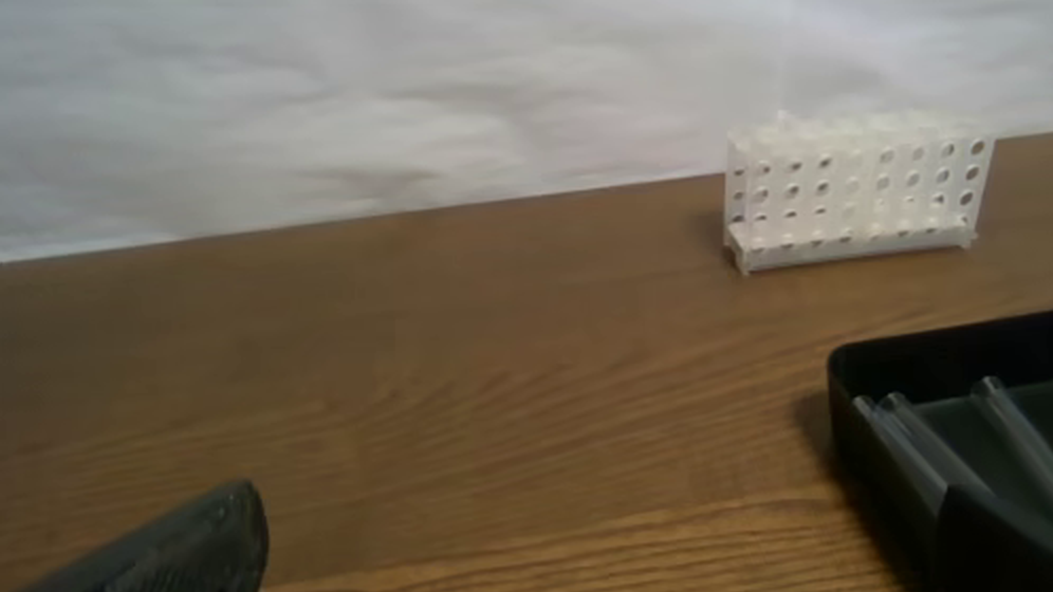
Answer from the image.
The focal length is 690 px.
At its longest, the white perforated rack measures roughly 18.8 cm.
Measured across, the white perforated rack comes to 9.7 cm.
